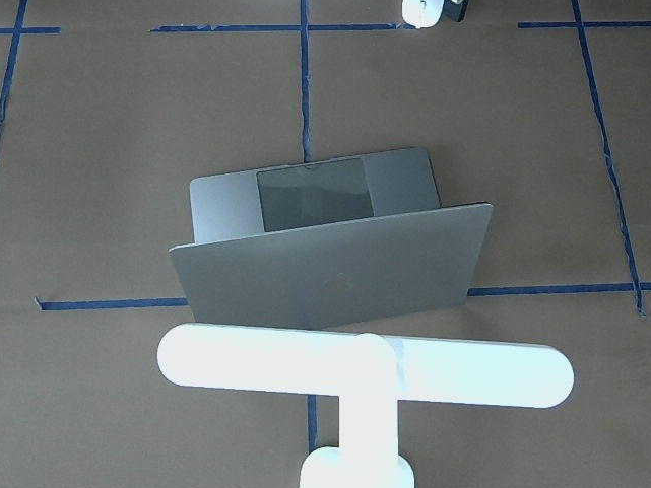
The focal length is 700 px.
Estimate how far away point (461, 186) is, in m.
0.906
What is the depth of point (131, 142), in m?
0.915
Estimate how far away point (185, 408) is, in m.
0.778
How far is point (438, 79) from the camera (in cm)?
97.2
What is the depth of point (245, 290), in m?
0.702
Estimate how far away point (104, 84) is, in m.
0.947
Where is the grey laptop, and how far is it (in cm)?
(354, 240), 66.5 cm
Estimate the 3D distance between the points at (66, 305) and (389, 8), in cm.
59.4
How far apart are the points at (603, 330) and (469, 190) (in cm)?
23.6
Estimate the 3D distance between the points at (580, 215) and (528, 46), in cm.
27.2
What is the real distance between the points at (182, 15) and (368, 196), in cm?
39.0
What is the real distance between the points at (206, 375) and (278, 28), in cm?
65.2
